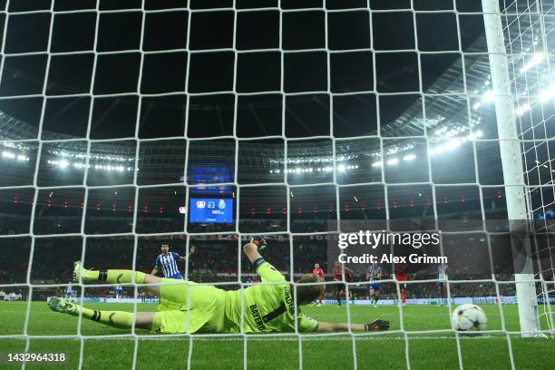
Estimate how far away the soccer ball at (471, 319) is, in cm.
448.0
